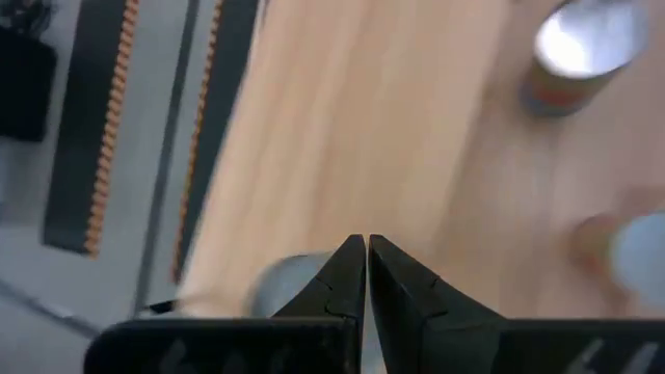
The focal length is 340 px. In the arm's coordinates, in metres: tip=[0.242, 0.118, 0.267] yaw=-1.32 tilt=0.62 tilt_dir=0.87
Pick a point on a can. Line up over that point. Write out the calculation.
Can: pixel (589, 42)
Where the gripper would land: (425, 243)
Error right in the picture ≈ 0.120 m
Error up in the picture ≈ 0.150 m
Picture right, in the arm's axes = (cos(yaw), sin(yaw)) = (cos(-1.32), sin(-1.32)) = (0.248, -0.969)
Picture up, in the arm's axes = (-sin(yaw), cos(yaw)) = (0.969, 0.248)
Move = error right × picture right + error up × picture up = 0.120 × (0.248, -0.969) + 0.150 × (0.969, 0.248) = (0.175, -0.079) m
Target = tip + move = (0.242, 0.118) + (0.175, -0.079) = (0.417, 0.039) m
Length of the move = √(0.175² + (-0.079)²) = 0.192 m
Lined up before moving (within 0.02 m)? 0.192 ≥ 0.02, so no
